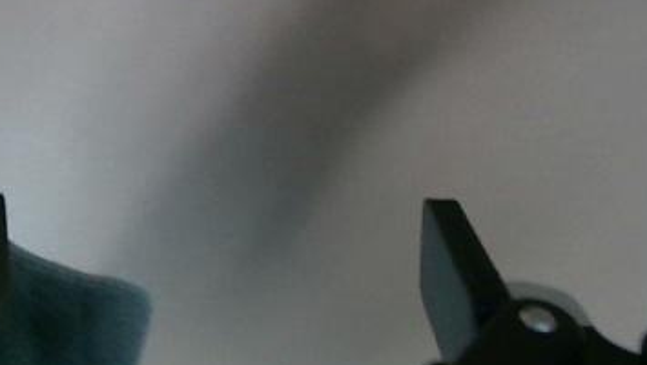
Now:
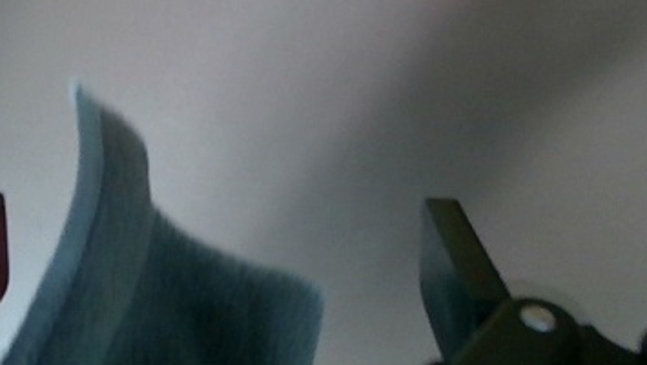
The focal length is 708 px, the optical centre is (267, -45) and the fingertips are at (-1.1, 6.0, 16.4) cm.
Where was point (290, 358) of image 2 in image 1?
[118, 354]
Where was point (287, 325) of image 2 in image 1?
[114, 325]
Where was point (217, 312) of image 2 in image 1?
[53, 320]
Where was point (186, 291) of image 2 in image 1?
[25, 303]
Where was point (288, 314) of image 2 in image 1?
[116, 315]
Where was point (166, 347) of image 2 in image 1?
[5, 354]
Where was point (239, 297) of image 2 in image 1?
[73, 304]
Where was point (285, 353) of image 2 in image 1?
[113, 350]
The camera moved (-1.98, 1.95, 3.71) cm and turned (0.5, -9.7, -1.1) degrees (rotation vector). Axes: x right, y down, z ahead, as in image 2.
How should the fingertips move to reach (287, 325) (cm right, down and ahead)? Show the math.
Match in image 1: (114, 325)
Lens distortion: small
Without the rotation = (114, 325) rotated by (-0.5, 9.7, 1.1) degrees = (229, 323)
Parallax in x = 229 - 287 = -58 px
Pixels from centre = 229 - 267 = -38 px
Depth = (focal length * move right - pixels from centre * move ahead) / parallax = (708 * (-1.98) - (-38) * 3.71) / (-58) = (-1401.84 - (-140.98)) / (-58) = -1260.86 / (-58) = 21.7 cm
Right of the camera = (x - centre x) * depth / focal length = (287 - 267) * 21.7 / 708 = 0.6 cm
Down from the camera = (y - centre y) * depth / focal length = (325 - (-45)) * 21.7 / 708 = 11.3 cm
From the fingertips = (right, down, depth) - fingertips = (0.6, 11.3, 21.7) - (-1.1, 6.0, 16.4) = (1.7, 5.3, 5.3) cm
Between the fingers? no
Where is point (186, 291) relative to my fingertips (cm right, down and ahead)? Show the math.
Match in image 1: (25, 303)
Lens distortion: too large to triangulate
Estimated depth ≈ 19.7 cm
Right of the camera = (x - centre x) * depth / focal length = (186 - 267) * 19.7 / 708 = -2.3 cm
Down from the camera = (y - centre y) * depth / focal length = (291 - (-45)) * 19.7 / 708 = 9.3 cm
From the fingertips = (right, down, depth) - fingertips = (-2.3, 9.3, 19.7) - (-1.1, 6.0, 16.4) = (-1.2, 3.3, 3.3) cm
Between the fingers? no
